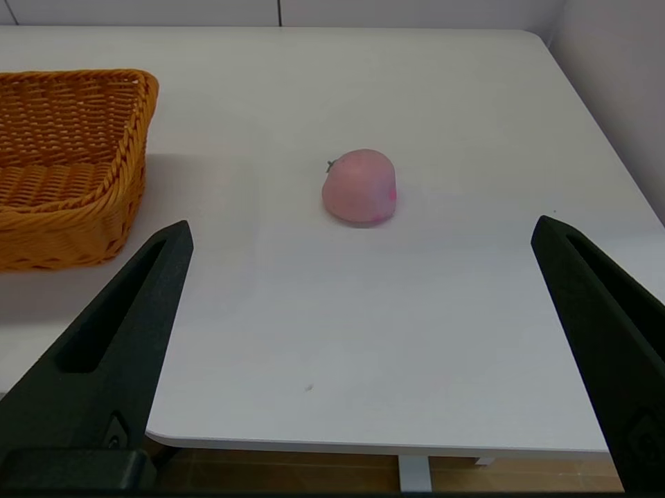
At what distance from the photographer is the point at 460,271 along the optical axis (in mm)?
328

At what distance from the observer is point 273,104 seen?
491 millimetres

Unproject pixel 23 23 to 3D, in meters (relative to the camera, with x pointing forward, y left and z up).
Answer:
(0.666, 0.472, 0.345)

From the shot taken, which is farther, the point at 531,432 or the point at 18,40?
the point at 18,40

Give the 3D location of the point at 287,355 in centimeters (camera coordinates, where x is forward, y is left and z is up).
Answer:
(28.5, 2.9, -6.8)

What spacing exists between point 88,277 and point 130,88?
0.171 meters

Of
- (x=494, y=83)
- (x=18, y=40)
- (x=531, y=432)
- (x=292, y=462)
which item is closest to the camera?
(x=531, y=432)

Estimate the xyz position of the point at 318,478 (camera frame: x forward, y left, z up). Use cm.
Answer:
(79.1, 2.6, -40.9)

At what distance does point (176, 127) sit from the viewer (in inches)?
18.25

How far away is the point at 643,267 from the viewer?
33.2cm

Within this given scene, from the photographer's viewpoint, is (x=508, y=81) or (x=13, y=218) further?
(x=508, y=81)

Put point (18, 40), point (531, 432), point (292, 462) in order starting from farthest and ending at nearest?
1. point (292, 462)
2. point (18, 40)
3. point (531, 432)

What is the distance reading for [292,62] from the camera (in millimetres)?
559

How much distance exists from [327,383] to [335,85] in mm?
367

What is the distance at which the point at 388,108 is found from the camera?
1.578ft

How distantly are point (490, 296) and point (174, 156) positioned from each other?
0.313 metres

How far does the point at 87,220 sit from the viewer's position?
0.281 meters

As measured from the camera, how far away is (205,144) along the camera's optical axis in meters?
0.441

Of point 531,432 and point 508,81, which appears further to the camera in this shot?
point 508,81

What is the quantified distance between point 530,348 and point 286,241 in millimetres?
187

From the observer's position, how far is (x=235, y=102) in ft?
1.626

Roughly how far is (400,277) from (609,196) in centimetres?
20.5

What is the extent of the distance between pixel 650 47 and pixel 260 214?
416 mm
